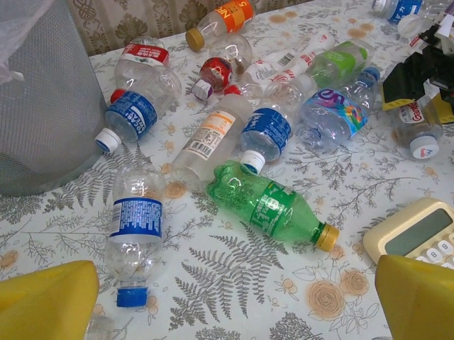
width of the green bottle located at x=273, y=208: 56 mm
the blue-capped bottle located at x=135, y=244 grasp width: 54 mm
camera-to-white cap located at x=424, y=146 distance: 381 mm
distance from camera to the green bottle located at x=273, y=208: 305 mm
length estimate for the blue-capped bottle located at x=135, y=244: 155 mm
physical length of the green bottle located at x=273, y=208: 152 mm
